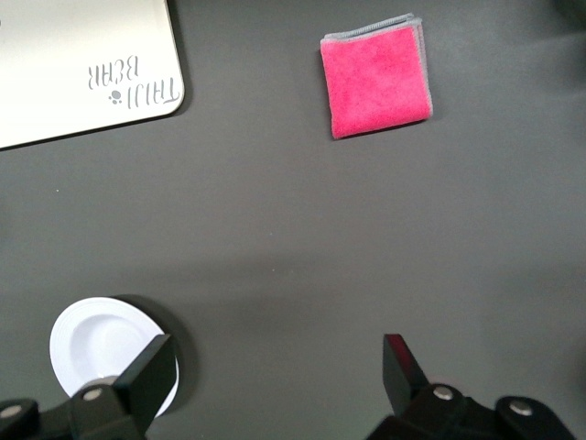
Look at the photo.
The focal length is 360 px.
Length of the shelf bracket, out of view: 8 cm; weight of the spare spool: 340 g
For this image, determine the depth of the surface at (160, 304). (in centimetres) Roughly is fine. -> 55
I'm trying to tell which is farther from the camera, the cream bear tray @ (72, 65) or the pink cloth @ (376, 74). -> cream bear tray
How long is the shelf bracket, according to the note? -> 8 cm
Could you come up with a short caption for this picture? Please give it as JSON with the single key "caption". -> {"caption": "A folded pink cloth, a round white dish and a cream tray-like item on a grey surface, with black gripper parts in front"}
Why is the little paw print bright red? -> The paw print is actually dark, not bright red.
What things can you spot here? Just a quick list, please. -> Pink cloth, white round dish, cream tray-like item, black gripper parts
